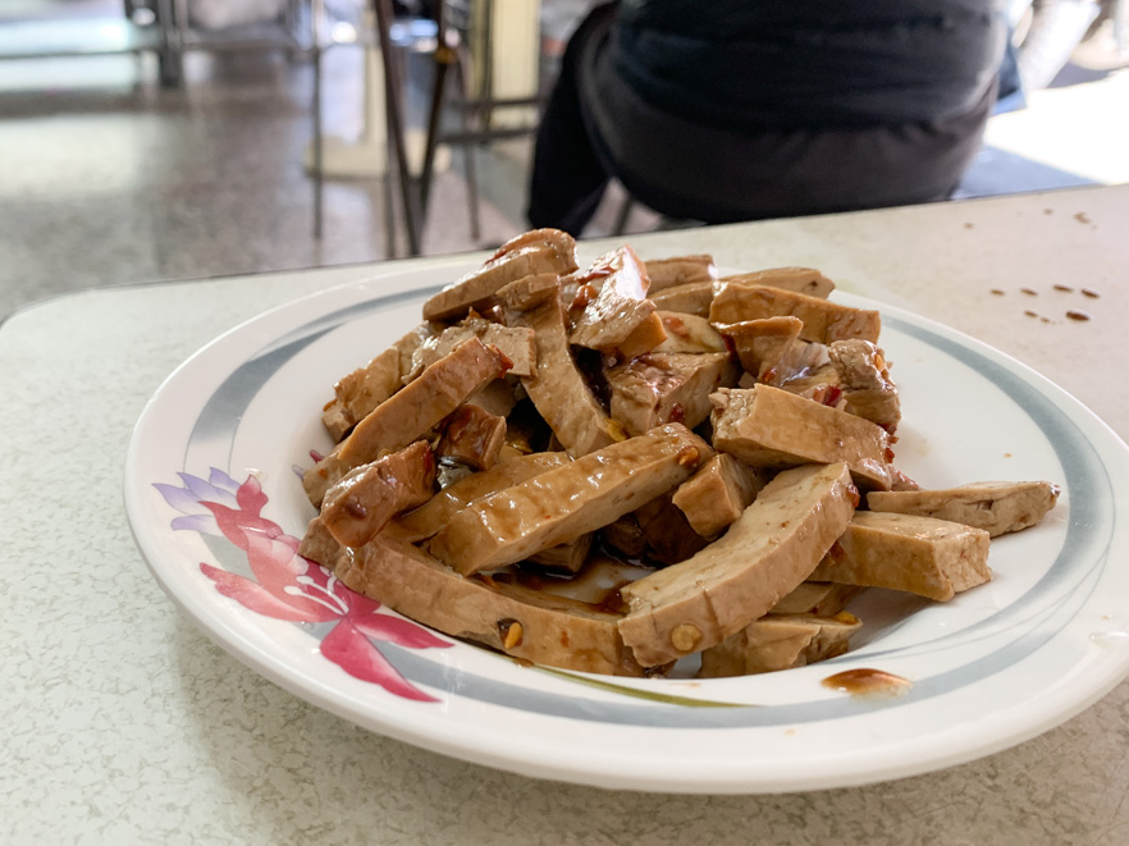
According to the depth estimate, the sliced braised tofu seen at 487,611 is thirty-one centimetres from the camera.
